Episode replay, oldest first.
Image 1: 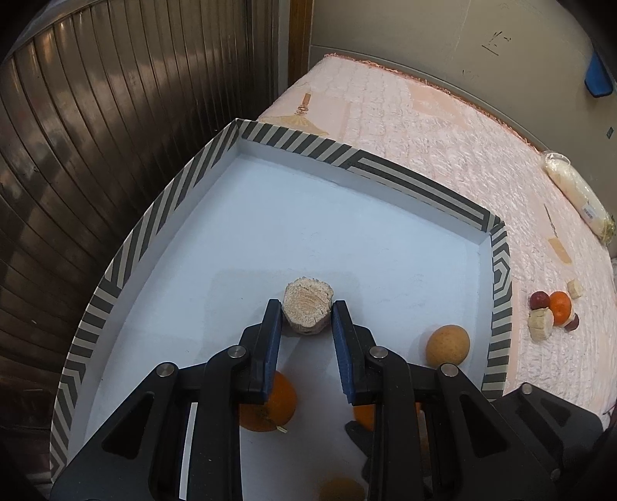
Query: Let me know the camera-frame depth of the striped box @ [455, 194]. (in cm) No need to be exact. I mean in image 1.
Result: around 14 cm
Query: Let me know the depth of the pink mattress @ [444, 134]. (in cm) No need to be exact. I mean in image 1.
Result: around 25 cm
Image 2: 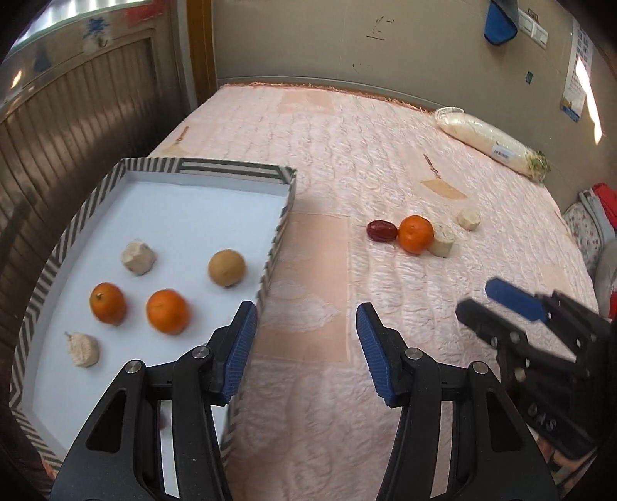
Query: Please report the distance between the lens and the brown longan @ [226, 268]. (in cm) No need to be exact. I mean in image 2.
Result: around 16 cm
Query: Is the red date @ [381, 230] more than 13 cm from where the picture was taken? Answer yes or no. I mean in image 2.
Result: yes
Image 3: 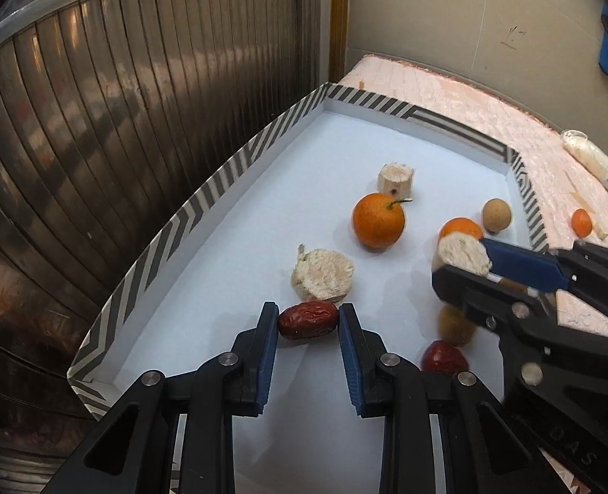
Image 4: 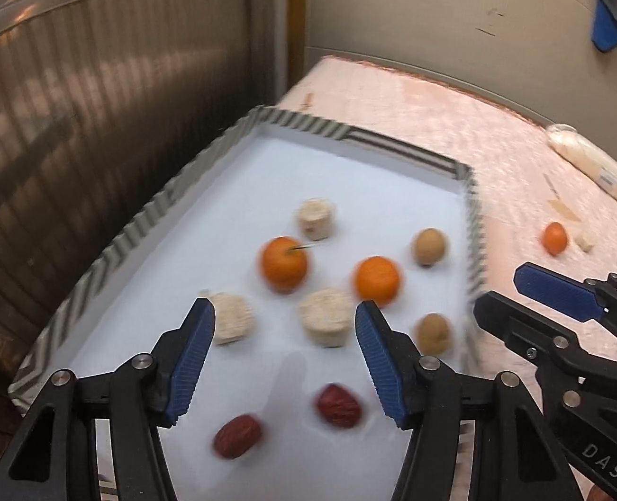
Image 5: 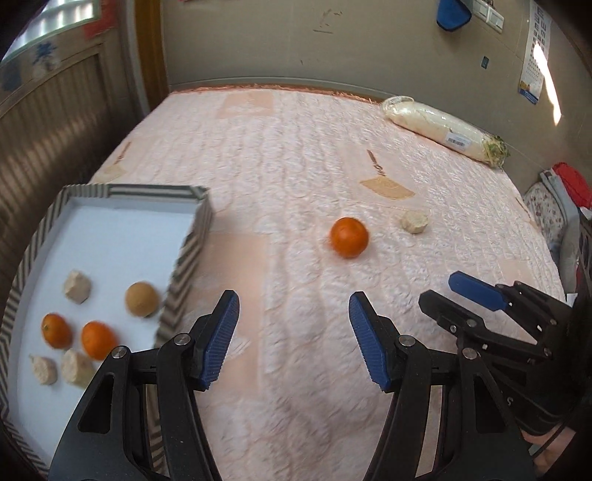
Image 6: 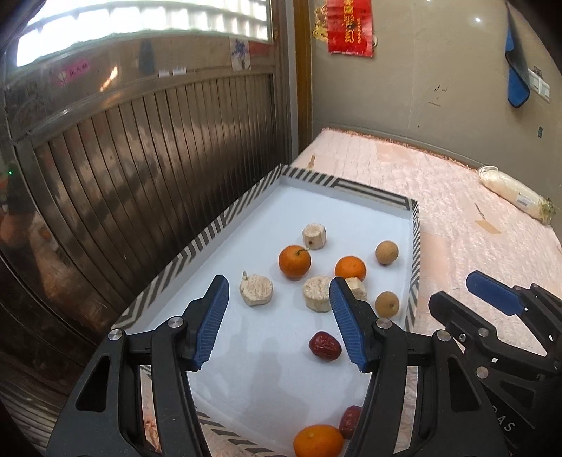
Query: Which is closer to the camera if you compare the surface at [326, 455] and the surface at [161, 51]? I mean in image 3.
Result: the surface at [326, 455]
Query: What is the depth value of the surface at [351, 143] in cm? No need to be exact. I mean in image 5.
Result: around 31 cm
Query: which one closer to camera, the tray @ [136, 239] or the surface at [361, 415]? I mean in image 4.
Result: the surface at [361, 415]
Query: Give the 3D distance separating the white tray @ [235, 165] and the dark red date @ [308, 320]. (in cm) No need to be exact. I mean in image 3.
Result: around 11 cm
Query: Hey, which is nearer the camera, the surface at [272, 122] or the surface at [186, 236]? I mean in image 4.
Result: the surface at [186, 236]
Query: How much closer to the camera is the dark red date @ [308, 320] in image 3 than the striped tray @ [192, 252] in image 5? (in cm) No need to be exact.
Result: 5 cm
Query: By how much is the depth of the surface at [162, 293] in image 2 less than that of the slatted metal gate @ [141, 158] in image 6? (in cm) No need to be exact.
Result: 12 cm
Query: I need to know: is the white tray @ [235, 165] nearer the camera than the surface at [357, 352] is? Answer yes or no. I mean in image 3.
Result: no
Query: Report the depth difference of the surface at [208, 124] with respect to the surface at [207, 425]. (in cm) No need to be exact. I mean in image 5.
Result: around 21 cm
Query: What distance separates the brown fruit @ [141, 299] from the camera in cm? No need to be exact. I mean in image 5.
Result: around 13 cm
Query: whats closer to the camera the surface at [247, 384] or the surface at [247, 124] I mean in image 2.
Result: the surface at [247, 384]
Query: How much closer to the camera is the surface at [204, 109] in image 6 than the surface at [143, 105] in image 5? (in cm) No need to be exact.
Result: 12 cm
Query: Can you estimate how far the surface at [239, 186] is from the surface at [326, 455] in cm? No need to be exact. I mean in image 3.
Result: around 17 cm
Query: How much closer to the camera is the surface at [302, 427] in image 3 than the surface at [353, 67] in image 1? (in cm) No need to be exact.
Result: 24 cm
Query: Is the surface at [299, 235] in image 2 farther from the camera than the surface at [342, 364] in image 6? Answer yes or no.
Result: yes
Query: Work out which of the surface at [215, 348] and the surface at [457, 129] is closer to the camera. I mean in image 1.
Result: the surface at [215, 348]
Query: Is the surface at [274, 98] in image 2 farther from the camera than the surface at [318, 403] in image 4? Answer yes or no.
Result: yes
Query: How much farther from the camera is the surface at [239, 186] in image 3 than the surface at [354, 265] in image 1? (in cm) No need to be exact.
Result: 3 cm
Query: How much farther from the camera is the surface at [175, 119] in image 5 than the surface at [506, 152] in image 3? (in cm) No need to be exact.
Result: 14 cm
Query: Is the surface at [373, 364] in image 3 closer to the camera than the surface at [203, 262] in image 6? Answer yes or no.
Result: yes
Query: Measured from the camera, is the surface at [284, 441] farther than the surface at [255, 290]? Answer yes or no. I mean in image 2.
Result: no
